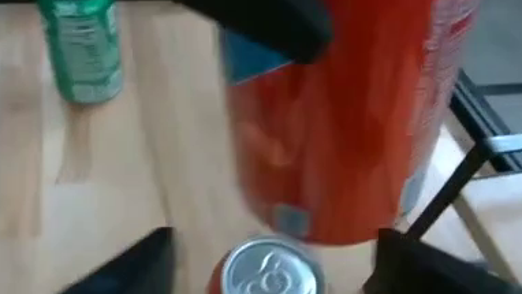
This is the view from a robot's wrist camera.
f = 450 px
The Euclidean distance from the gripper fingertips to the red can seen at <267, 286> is 12.2 cm.
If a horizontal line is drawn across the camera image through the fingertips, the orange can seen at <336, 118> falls above it.
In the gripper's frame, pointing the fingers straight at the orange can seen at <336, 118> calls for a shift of 1.1 cm to the right and 3.2 cm up.
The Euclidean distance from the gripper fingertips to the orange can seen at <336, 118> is 3.4 cm.
